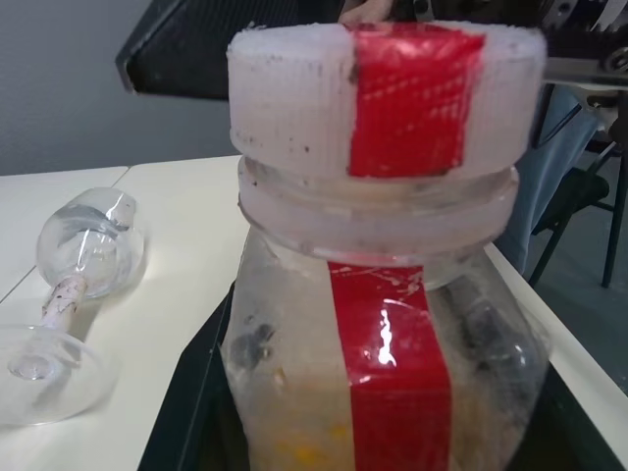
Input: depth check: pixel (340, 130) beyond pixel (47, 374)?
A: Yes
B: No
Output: B
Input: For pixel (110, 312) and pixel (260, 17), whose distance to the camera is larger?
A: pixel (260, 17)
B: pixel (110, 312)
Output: B
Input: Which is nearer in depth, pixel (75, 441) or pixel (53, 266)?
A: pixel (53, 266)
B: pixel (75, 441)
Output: B
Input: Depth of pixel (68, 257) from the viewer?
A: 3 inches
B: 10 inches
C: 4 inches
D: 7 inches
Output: B
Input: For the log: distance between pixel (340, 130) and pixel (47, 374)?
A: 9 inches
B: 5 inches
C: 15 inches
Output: A
